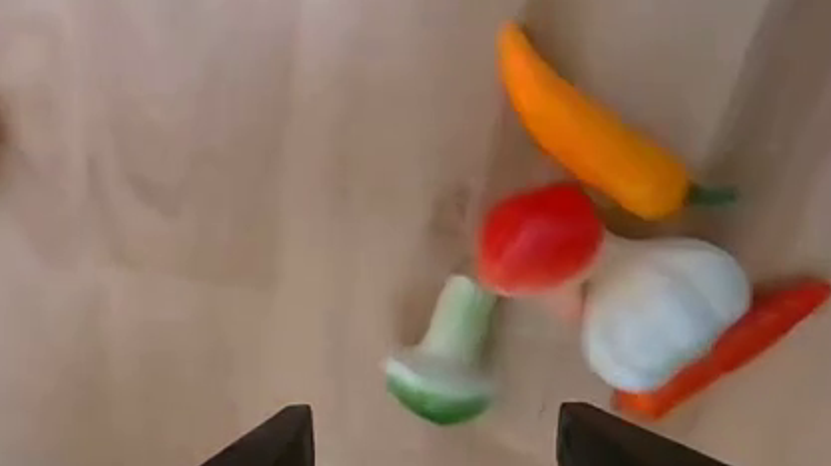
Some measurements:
<question>To widen the gap between the garlic bulb and the green-stemmed mushroom by nudging only the green-stemmed mushroom, which side of the green-stemmed mushroom do you touch, right or left, in the camera's view?</question>
<answer>Right.</answer>
<question>Measuring in pixels up from the bottom edge of the photo, is the green-stemmed mushroom at a greater height than the orange pepper @ (588,142)?</question>
<answer>No.</answer>
<question>Would turning the camera left reduce the error in centring the garlic bulb?</question>
<answer>No.</answer>
<question>If a horizontal line swept down the image from its top edge, which would it touch first, the orange pepper @ (588,142) or the garlic bulb?</question>
<answer>The orange pepper.</answer>
<question>If the orange pepper @ (588,142) is to end up where the green-stemmed mushroom is now, must it go left or right in the camera view?</question>
<answer>Left.</answer>
<question>If the orange pepper @ (588,142) were pushed a little toward the left edge of the frame, would it get farther from the centre?</question>
<answer>No.</answer>
